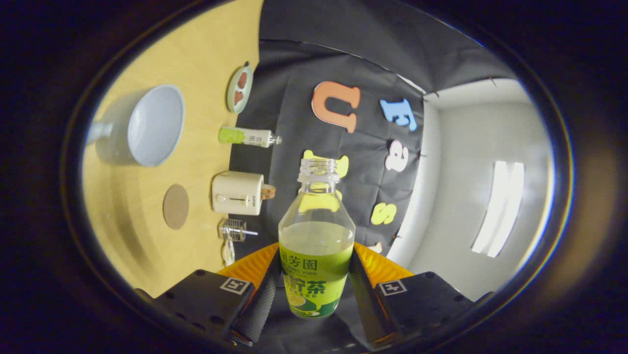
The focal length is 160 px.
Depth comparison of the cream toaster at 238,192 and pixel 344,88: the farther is pixel 344,88.
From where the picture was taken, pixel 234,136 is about 43.1 cm away.
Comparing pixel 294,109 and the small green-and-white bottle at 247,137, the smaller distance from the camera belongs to the small green-and-white bottle at 247,137.
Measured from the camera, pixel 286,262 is 10.4 cm away.
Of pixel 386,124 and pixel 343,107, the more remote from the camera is pixel 386,124.
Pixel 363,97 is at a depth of 81.5 cm.
